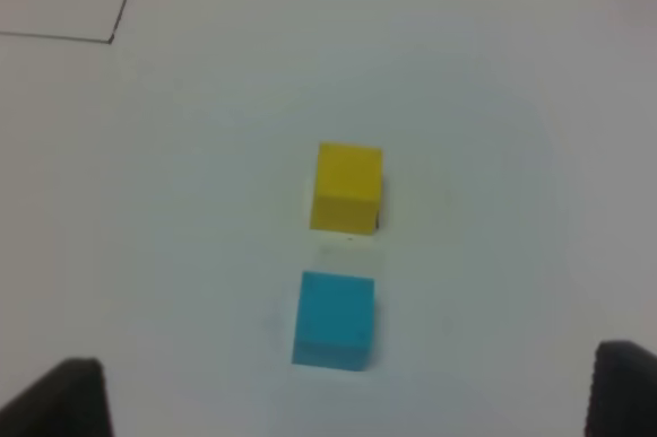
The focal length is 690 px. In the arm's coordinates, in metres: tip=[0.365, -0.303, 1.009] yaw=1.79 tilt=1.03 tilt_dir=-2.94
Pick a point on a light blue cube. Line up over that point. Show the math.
Light blue cube: pixel (335, 321)
Spot straight below the gripper: below the picture
Gap right in the picture ≈ 0.021 m
Gap up in the picture ≈ 0.117 m
Picture right, in the arm's axes = (cos(yaw), sin(yaw)) = (cos(1.79), sin(1.79)) = (-0.217, 0.976)
Picture up, in the arm's axes = (-sin(yaw), cos(yaw)) = (-0.976, -0.217)
Move = gap right * picture right + gap up * picture up = 0.021 * (-0.217, 0.976) + 0.117 * (-0.976, -0.217) = (-0.119, -0.005) m
Target = tip + move = (0.365, -0.303) + (-0.119, -0.005) = (0.246, -0.308) m
Length of the move = sqrt((-0.119)^2 + (-0.005)^2) = 0.119 m
Lined up already (within 0.02 m)? 0.119 >= 0.02, so no
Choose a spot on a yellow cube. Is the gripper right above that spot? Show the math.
Yellow cube: pixel (348, 188)
Spot straight below the gripper: below the picture
Gap right in the picture ≈ 0.030 m
Gap up in the picture ≈ 0.200 m
Picture right, in the arm's axes = (cos(yaw), sin(yaw)) = (cos(1.79), sin(1.79)) = (-0.217, 0.976)
Picture up, in the arm's axes = (-sin(yaw), cos(yaw)) = (-0.976, -0.217)
Move = gap right * picture right + gap up * picture up = 0.030 * (-0.217, 0.976) + 0.200 * (-0.976, -0.217) = (-0.202, -0.014) m
Target = tip + move = (0.365, -0.303) + (-0.202, -0.014) = (0.163, -0.317) m
Length of the move = sqrt((-0.202)^2 + (-0.014)^2) = 0.202 m
Lined up (within 0.02 m)? 0.202 >= 0.02, so no
